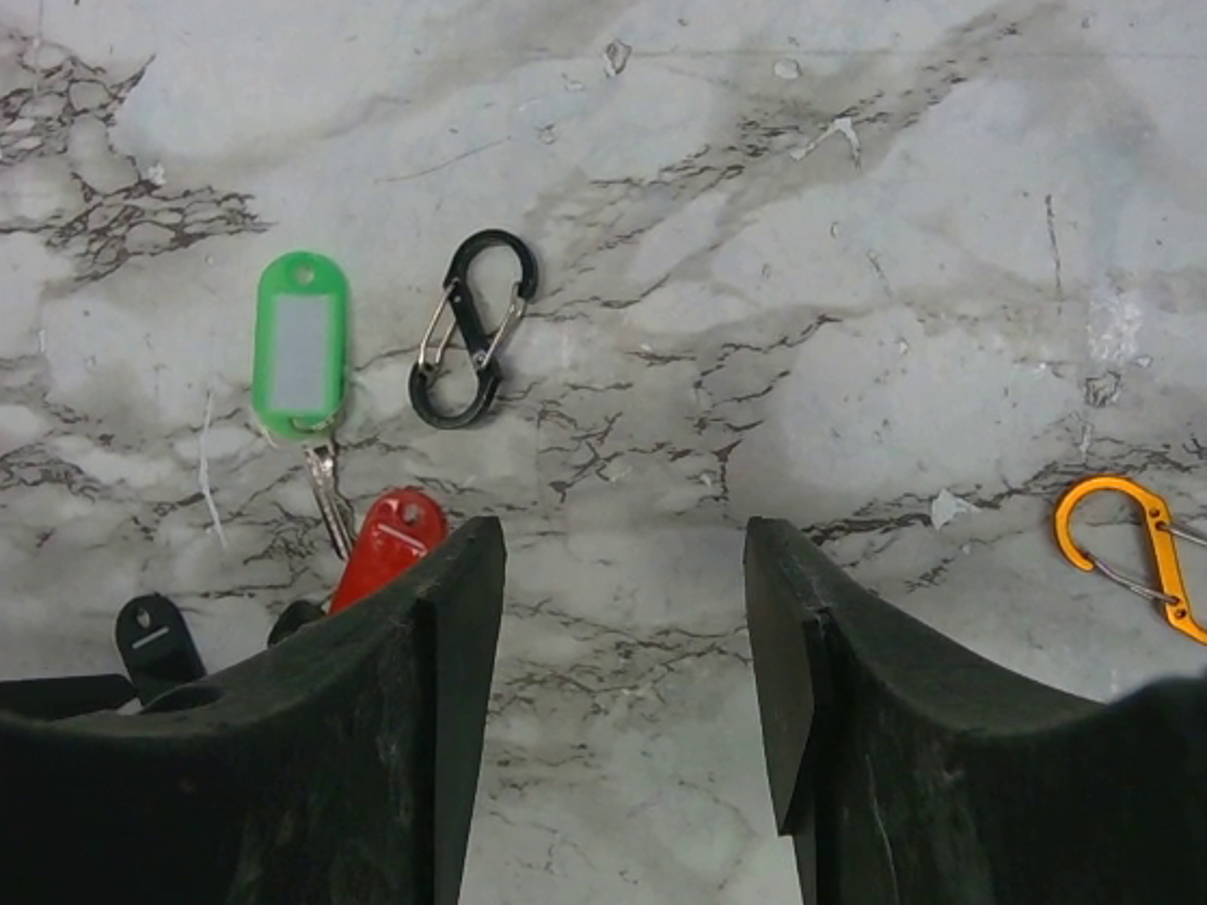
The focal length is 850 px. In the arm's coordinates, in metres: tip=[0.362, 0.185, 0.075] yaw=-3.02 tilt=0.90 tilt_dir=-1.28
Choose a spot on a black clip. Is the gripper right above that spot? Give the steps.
Black clip: pixel (482, 344)
Going straight down, the gripper lands at: (682, 504)
Gap right in the image ≈ -0.048 m
Gap up in the image ≈ 0.040 m
Image right, in the arm's axes = (cos(yaw), sin(yaw)) = (cos(-3.02), sin(-3.02)) = (-0.993, -0.121)
Image up, in the arm's axes = (-sin(yaw), cos(yaw)) = (0.121, -0.993)
Move = gap right × image right + gap up × image up = -0.048 × (-0.993, -0.121) + 0.040 × (0.121, -0.993) = (0.053, -0.034) m
Goal = tip + move = (0.362, 0.185) + (0.053, -0.034) = (0.415, 0.151) m
Distance to move = √(0.053² + (-0.034)²) = 0.063 m
Lined up (within 0.02 m)? 0.063 ≥ 0.02, so no
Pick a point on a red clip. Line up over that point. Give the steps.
Red clip: pixel (407, 523)
Going straight down, the gripper lands at: (682, 504)
Gap right in the image ≈ -0.072 m
Gap up in the image ≈ -0.005 m
Image right, in the arm's axes = (cos(yaw), sin(yaw)) = (cos(-3.02), sin(-3.02)) = (-0.993, -0.121)
Image up, in the arm's axes = (-sin(yaw), cos(yaw)) = (0.121, -0.993)
Move = gap right × image right + gap up × image up = -0.072 × (-0.993, -0.121) + (-0.005) × (0.121, -0.993) = (0.071, 0.014) m
Goal = tip + move = (0.362, 0.185) + (0.071, 0.014) = (0.433, 0.199) m
Distance to move = √(0.071² + 0.014²) = 0.072 m
Lined up before moving (within 0.02 m)? 0.072 ≥ 0.02, so no
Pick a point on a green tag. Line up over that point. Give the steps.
Green tag: pixel (301, 296)
Going straight down, the gripper lands at: (682, 504)
Gap right in the image ≈ -0.098 m
Gap up in the image ≈ 0.053 m
Image right, in the arm's axes = (cos(yaw), sin(yaw)) = (cos(-3.02), sin(-3.02)) = (-0.993, -0.121)
Image up, in the arm's axes = (-sin(yaw), cos(yaw)) = (0.121, -0.993)
Move = gap right × image right + gap up × image up = -0.098 × (-0.993, -0.121) + 0.053 × (0.121, -0.993) = (0.104, -0.041) m
Goal = tip + move = (0.362, 0.185) + (0.104, -0.041) = (0.466, 0.144) m
Distance to move = √(0.104² + (-0.041)²) = 0.112 m
Lined up before moving (within 0.02 m)? 0.112 ≥ 0.02, so no
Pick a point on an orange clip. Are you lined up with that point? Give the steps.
Orange clip: pixel (1169, 592)
Going straight down, the gripper lands at: (682, 504)
Gap right in the image ≈ 0.109 m
Gap up in the image ≈ -0.018 m
Image right, in the arm's axes = (cos(yaw), sin(yaw)) = (cos(-3.02), sin(-3.02)) = (-0.993, -0.121)
Image up, in the arm's axes = (-sin(yaw), cos(yaw)) = (0.121, -0.993)
Move = gap right × image right + gap up × image up = 0.109 × (-0.993, -0.121) + (-0.018) × (0.121, -0.993) = (-0.110, 0.005) m
Goal = tip + move = (0.362, 0.185) + (-0.110, 0.005) = (0.252, 0.190) m
Distance to move = √((-0.110)² + 0.005²) = 0.110 m
Lined up (within 0.02 m)? 0.110 ≥ 0.02, so no
